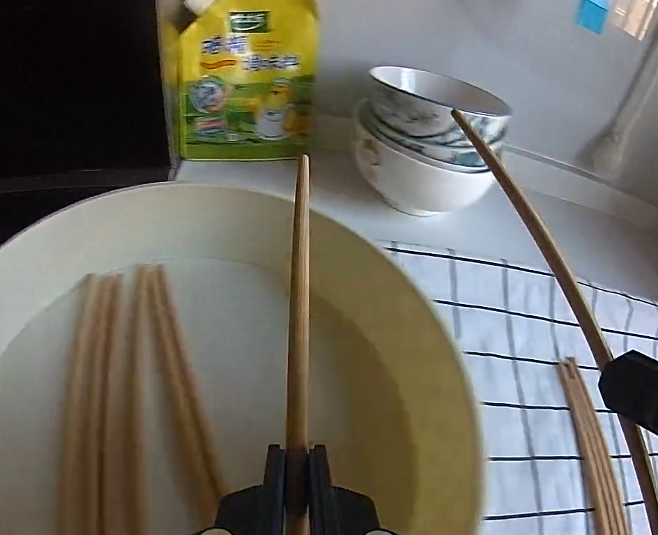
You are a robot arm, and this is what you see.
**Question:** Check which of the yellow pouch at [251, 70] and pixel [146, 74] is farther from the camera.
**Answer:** yellow pouch at [251, 70]

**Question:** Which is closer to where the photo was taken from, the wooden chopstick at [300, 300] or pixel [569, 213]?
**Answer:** wooden chopstick at [300, 300]

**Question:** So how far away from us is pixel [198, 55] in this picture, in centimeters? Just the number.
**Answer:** 34.5

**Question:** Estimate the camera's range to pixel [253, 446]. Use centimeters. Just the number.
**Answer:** 20.0

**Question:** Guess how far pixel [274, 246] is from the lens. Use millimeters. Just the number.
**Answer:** 264

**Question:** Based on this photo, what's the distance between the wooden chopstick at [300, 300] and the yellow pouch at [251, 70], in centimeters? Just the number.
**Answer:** 29.6

